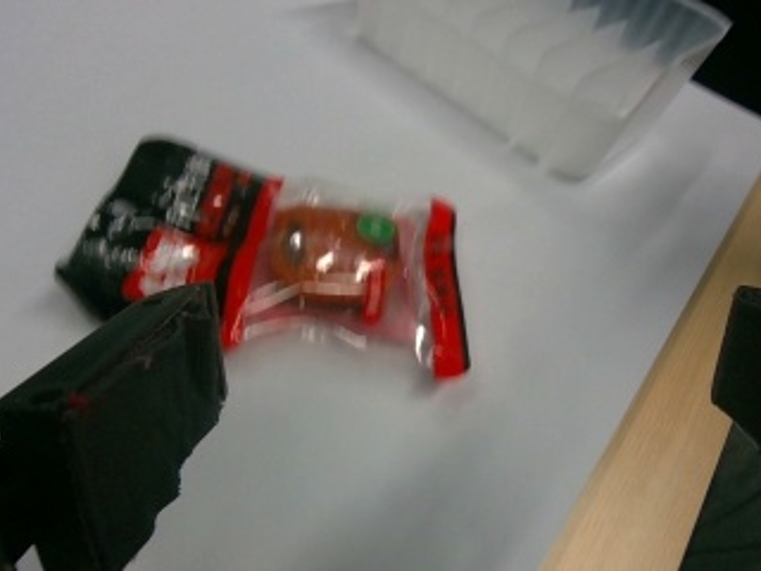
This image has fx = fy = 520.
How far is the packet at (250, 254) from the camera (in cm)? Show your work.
True span ~ 15.2 cm
Endpoints: (89, 220), (459, 299)
Apparent span = sqrt((459 - 89)**2 + (299 - 220)**2) = 378 px
Distance from the camera = focal length * true span / apparent span = 520 * 15.2 / 378 = 20.9 cm
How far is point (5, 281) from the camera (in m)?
0.200
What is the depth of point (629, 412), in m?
0.250
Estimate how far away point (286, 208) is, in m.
0.238
